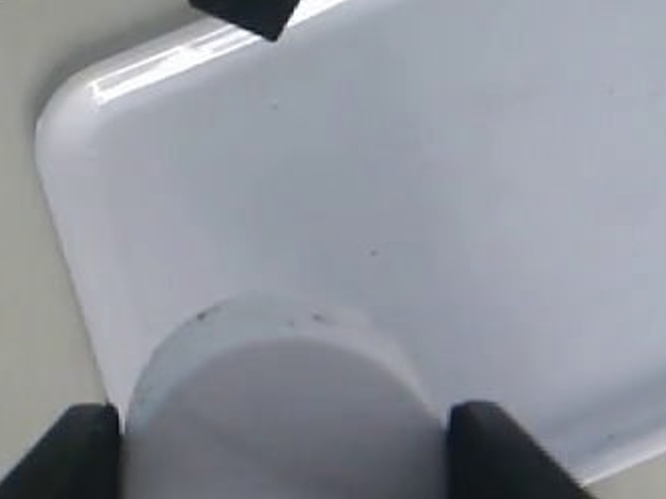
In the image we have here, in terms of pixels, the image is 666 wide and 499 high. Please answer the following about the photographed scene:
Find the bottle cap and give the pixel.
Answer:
(282,493)

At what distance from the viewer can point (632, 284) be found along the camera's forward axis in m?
0.328

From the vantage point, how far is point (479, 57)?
36.3 cm

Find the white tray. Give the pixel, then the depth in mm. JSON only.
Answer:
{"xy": [600, 204], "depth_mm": 339}

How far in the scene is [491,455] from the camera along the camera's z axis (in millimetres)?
105

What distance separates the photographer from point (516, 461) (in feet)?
0.338

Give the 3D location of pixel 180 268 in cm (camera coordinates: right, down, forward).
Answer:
(-5.3, 0.7, 34.2)

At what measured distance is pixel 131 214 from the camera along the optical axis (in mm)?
352

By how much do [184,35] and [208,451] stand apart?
288mm

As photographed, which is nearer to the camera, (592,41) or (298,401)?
(298,401)

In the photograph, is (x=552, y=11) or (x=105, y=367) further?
(x=552, y=11)

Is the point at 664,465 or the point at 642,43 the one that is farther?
the point at 642,43

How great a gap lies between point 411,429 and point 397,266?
0.224m

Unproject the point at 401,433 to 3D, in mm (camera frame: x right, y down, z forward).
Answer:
(7, 20, 111)

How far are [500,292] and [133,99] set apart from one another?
0.498ft

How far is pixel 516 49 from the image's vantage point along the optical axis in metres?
0.363

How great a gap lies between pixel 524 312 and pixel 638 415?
1.79 inches

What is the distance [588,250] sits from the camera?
0.333m

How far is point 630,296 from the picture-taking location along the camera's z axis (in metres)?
0.327
